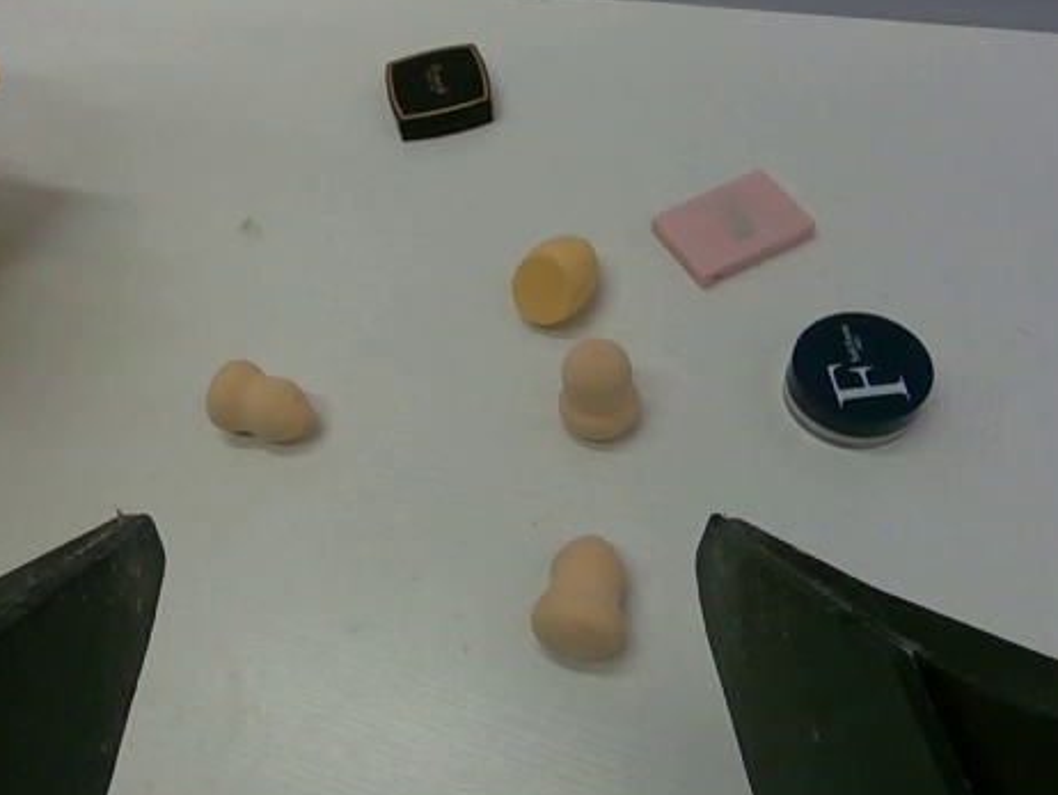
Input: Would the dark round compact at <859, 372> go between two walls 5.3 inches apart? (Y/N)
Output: Y
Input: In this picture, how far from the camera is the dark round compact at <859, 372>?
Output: 0.420 metres
